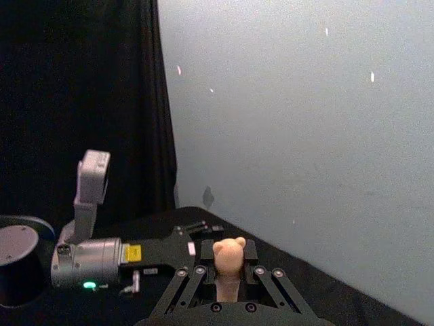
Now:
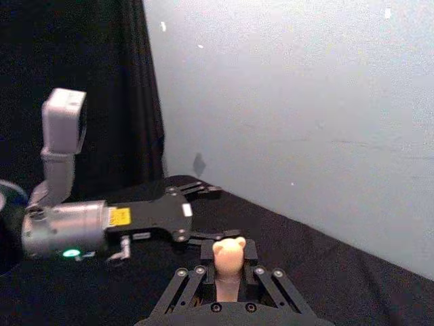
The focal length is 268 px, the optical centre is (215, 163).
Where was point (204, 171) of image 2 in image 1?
[212, 203]
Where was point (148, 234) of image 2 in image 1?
[156, 270]
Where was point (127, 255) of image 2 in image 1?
[138, 289]
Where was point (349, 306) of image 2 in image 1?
out of view
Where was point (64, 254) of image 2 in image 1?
[83, 285]
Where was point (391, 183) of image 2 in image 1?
[383, 226]
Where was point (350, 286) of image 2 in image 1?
[345, 325]
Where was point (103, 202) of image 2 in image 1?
[118, 239]
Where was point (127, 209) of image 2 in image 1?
[139, 246]
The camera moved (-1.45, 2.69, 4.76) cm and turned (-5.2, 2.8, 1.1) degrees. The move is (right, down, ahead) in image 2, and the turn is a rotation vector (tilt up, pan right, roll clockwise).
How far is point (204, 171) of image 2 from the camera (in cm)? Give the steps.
Same point in image 1: (212, 203)
Lens distortion: small
With the camera's turn undone = (212, 203) rotated by (5.2, -2.8, -1.1) degrees = (199, 179)
Shift in y = 179 - 171 = 8 px, too small to triangulate
Estimated depth ≈ 79.2 cm
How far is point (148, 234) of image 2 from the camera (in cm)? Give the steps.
Same point in image 1: (156, 270)
Lens distortion: small
With the camera's turn undone = (156, 270) rotated by (5.2, -2.8, -1.1) degrees = (146, 245)
Shift in y = 245 - 234 = 11 px
Pixels from centre = 245 - 163 = 82 px
Depth = (focal length · move down - pixels from centre · move ahead) / shift = (268 · 2.69 - 82 · 4.76) / 11 = (720.92 - 390.32) / 11 = 330.6 / 11 = 30.1 cm
